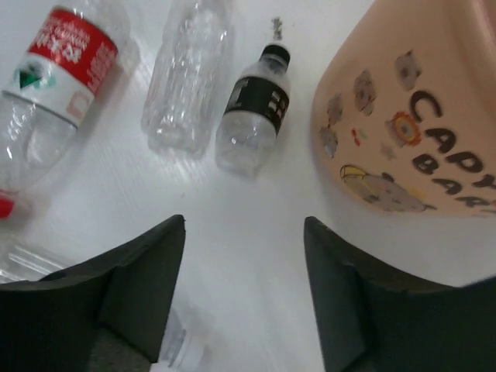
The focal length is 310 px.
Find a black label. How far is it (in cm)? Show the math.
Location: (256, 94)
Opposite edges: (232, 92), (286, 111)
Apparent size = √((286 − 232)² + (111 − 92)²) = 57 px
Physical size ≈ 5.6 cm
Distance from the camera = focal length × physical size / apparent size = 310 × 5.6 / 57 = 30.5 cm
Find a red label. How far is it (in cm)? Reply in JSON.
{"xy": [67, 40], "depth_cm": 26.5}
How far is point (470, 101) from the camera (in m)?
0.141
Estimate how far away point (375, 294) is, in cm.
6.2
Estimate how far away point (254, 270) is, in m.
0.326
